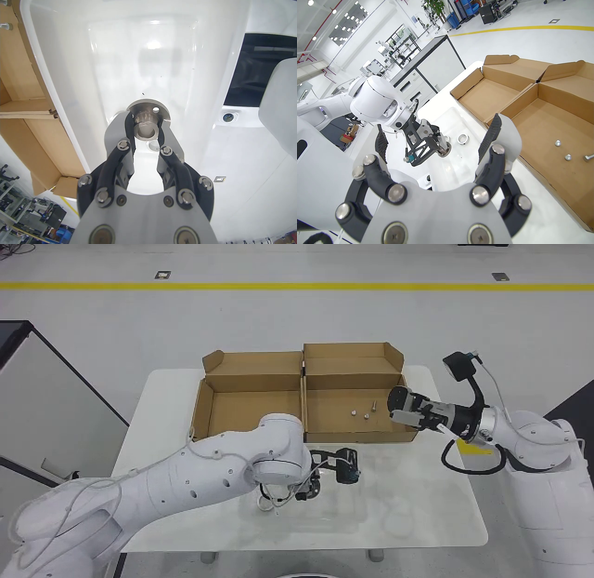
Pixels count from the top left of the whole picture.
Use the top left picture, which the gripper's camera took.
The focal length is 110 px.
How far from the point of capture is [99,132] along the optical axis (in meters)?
0.275

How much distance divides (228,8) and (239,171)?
5.231 ft

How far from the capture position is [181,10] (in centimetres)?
14.4

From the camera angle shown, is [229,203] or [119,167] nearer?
[119,167]

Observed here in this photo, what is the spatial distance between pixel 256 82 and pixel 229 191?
1.573 metres

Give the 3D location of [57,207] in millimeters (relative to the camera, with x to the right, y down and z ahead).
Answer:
(-2163, 2080, 2526)

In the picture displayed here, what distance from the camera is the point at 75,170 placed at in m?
0.386

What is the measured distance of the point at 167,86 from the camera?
19.9 centimetres

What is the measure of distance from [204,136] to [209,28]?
0.642 ft

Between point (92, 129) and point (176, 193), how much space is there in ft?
0.845

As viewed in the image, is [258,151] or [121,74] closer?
[121,74]

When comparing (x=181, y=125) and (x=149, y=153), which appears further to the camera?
(x=149, y=153)

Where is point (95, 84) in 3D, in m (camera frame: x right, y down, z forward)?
(-0.098, -0.076, 0.214)

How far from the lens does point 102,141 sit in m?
0.291

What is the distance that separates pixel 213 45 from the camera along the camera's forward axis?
159 millimetres

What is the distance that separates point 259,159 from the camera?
1075 mm

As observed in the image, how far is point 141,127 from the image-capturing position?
0.413ft

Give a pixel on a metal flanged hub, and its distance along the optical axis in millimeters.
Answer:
(148, 115), 125 millimeters
